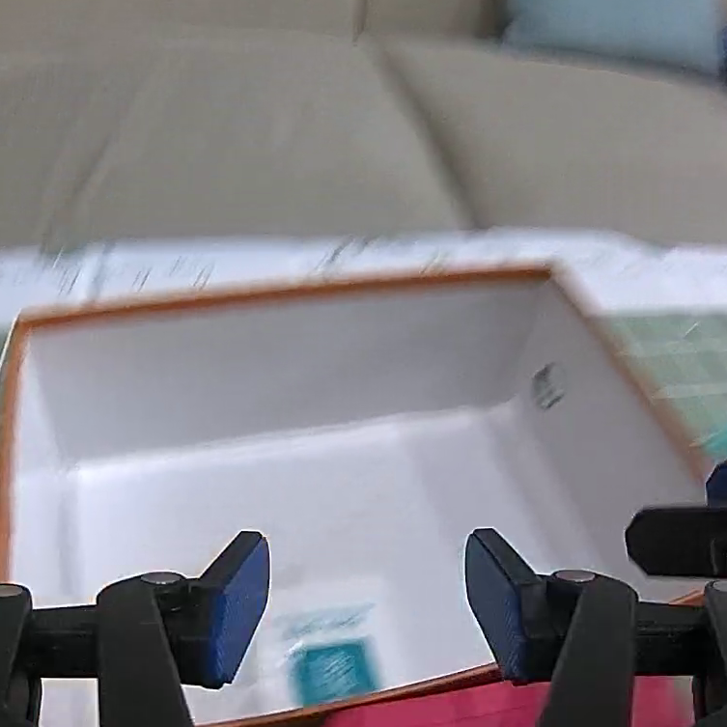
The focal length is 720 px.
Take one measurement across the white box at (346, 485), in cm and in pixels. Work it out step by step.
True size ≈ 17.4 cm
Endpoints: (326, 285), (363, 641)
Apparent size = √((363 - 326)² + (641 - 285)²) = 358 px
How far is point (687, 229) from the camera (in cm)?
68.6
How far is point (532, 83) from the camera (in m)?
0.912
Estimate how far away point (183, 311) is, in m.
0.341
